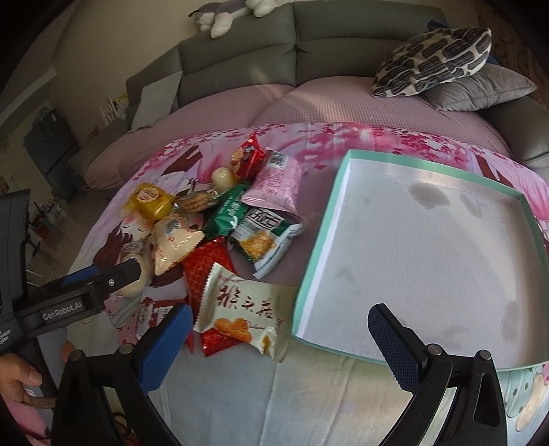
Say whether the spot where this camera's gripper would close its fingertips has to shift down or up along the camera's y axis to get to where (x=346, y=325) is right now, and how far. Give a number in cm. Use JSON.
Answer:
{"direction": "down", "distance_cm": 3.1}

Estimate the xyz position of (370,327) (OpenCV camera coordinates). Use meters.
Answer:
(0.049, 0.046, 0.099)

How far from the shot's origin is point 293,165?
248 mm

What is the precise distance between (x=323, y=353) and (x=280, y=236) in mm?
109

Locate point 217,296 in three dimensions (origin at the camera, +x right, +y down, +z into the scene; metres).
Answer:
(-0.052, 0.046, 0.170)

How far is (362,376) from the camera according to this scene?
12.7 cm

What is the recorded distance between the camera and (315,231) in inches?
8.68

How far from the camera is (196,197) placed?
25.1cm

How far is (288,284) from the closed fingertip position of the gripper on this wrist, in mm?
63

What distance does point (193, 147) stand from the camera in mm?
430

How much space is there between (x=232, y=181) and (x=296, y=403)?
271mm

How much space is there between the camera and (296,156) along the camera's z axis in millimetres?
315

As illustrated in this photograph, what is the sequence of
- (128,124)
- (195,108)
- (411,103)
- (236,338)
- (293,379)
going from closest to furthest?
(293,379)
(236,338)
(411,103)
(195,108)
(128,124)

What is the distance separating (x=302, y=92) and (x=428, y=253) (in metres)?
0.591

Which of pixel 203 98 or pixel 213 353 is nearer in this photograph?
pixel 213 353

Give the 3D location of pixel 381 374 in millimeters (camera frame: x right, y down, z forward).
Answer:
(78, 100, 123)

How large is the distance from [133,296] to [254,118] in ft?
1.946

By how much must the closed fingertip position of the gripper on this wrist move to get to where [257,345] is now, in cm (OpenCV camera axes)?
(-1.7, 4.4, 2.1)

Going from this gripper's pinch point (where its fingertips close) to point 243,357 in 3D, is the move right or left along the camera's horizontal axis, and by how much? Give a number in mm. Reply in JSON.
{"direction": "left", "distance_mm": 31}

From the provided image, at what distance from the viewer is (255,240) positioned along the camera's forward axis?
0.664 feet

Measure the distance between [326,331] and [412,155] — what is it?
28.8 cm

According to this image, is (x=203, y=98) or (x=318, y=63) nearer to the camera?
(x=318, y=63)

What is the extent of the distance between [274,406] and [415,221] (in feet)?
0.728

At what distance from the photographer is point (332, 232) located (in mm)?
210

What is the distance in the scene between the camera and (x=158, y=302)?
0.186 meters

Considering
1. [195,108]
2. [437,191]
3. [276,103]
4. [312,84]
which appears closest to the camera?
[437,191]
